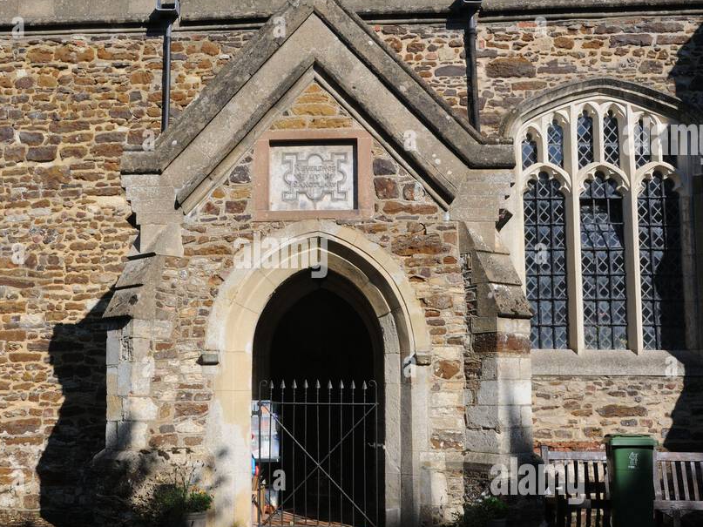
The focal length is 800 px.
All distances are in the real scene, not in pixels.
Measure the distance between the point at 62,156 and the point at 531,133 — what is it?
772 centimetres

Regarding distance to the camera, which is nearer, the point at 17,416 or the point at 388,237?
the point at 388,237

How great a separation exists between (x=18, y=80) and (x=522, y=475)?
33.6 feet

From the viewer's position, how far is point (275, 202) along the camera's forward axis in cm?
942

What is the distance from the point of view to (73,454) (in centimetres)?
1221

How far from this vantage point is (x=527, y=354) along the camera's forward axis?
353 inches

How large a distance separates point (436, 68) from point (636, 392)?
5.96m

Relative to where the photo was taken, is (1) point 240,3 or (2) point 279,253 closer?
(2) point 279,253

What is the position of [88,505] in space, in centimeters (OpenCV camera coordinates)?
(-327, 301, 959)

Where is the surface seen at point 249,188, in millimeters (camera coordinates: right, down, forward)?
(-1205, -880, 9372)

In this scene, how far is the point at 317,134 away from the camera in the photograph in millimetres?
9485

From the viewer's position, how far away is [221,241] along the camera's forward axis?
365 inches

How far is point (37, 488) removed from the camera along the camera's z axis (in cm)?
1211

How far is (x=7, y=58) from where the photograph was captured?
13.2 meters

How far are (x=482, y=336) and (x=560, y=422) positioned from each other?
13.5ft

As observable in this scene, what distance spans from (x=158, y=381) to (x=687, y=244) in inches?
344

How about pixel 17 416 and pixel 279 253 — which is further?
pixel 17 416

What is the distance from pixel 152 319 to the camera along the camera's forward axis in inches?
350

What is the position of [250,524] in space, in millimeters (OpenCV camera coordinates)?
(-1189, 3080, 9228)

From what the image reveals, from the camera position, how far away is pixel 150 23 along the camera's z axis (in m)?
13.3

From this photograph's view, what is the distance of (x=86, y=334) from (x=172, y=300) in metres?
4.12
